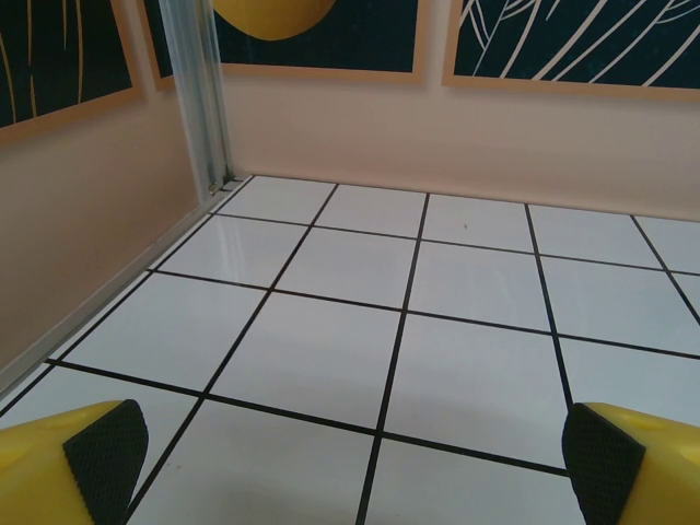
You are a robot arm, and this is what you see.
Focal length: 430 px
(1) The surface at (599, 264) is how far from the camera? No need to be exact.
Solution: approx. 0.35 m
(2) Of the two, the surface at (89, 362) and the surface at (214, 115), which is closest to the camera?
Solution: the surface at (89, 362)
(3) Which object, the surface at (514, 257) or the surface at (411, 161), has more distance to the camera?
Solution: the surface at (411, 161)
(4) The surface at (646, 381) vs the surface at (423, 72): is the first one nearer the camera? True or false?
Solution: true
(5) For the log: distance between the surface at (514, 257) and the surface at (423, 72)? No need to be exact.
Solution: approx. 0.21 m
